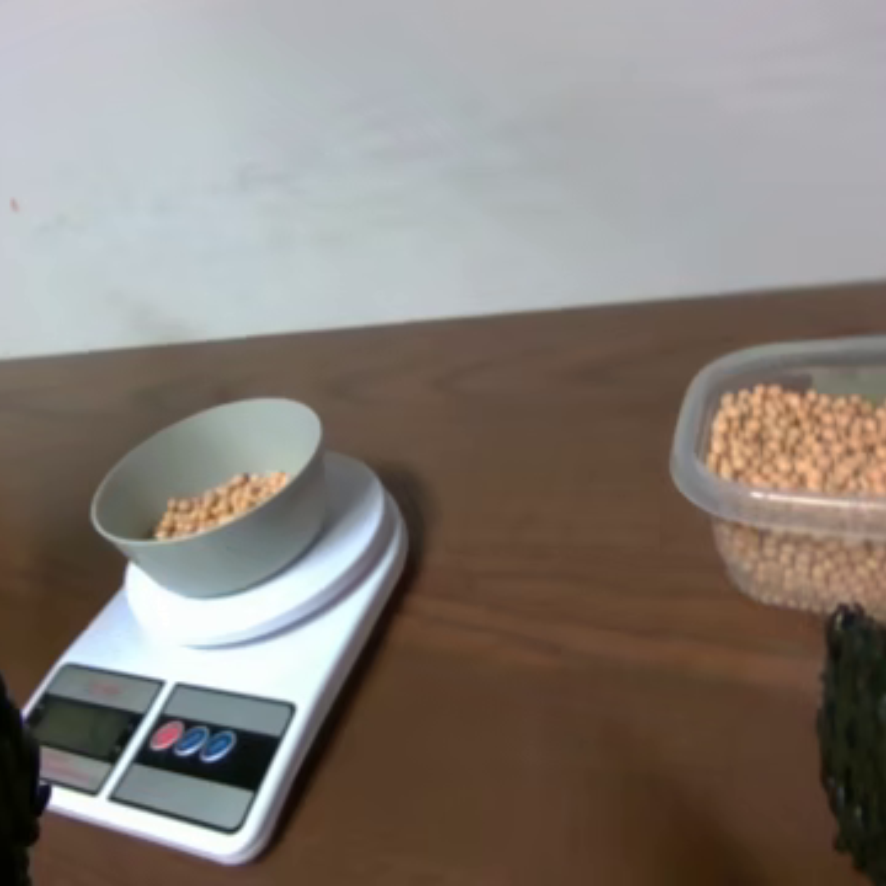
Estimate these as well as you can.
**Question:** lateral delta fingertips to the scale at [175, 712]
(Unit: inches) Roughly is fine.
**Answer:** left 4

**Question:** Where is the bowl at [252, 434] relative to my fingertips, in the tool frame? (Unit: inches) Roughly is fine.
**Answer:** left 3, down 4 and forward 13

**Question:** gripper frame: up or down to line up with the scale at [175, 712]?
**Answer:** down

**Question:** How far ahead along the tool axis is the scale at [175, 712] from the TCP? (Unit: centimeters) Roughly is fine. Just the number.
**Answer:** 20

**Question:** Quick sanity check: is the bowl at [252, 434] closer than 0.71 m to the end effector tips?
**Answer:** Yes.

